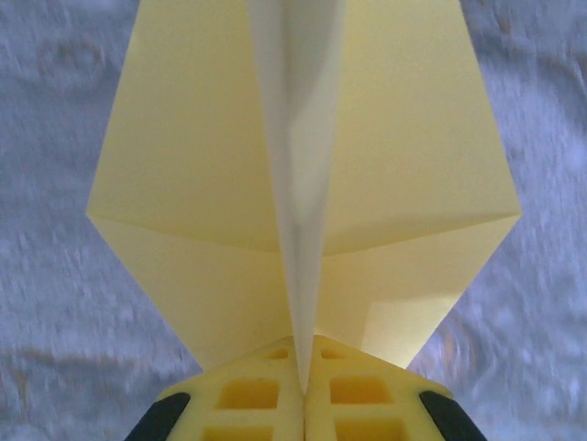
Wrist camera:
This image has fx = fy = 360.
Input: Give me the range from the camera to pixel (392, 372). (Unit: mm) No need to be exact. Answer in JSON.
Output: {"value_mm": 69}
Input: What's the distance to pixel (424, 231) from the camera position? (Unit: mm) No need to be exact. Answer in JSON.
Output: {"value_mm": 82}
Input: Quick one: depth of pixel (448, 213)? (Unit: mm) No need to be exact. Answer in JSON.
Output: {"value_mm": 82}
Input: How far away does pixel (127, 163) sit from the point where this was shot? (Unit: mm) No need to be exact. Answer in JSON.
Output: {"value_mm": 81}
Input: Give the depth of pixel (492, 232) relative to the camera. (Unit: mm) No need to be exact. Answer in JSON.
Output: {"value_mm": 85}
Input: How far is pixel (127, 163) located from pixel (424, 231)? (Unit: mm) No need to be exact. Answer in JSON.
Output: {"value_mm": 69}
